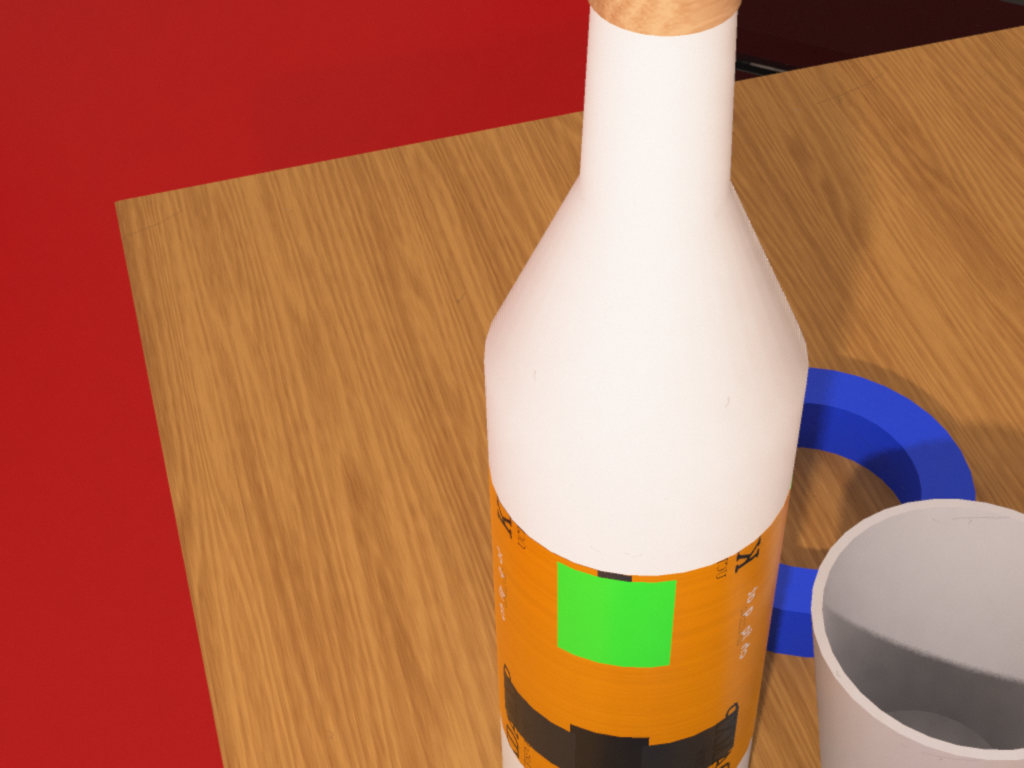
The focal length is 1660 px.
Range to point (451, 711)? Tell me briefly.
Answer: 21.3 inches, roughly.
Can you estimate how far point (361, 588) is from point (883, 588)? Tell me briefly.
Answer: Close to 7.2 inches.
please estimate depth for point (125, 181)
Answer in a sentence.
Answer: It's 73.4 inches away.
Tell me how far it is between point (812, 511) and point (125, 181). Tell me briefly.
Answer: 55.3 inches or so.
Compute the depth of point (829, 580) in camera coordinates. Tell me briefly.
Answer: 18.4 inches from the camera.
